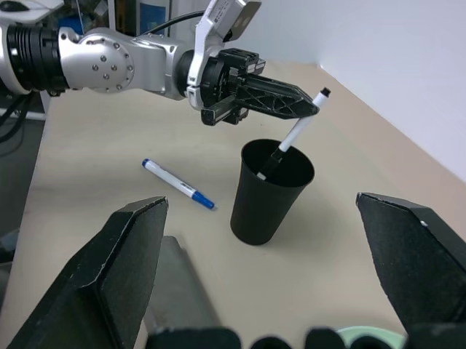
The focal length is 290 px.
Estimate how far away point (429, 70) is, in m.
0.64
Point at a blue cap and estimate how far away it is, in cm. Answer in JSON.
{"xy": [198, 196], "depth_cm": 37.3}
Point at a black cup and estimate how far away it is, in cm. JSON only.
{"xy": [263, 201], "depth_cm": 29.3}
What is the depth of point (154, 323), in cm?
24.9
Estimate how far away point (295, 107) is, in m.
0.26
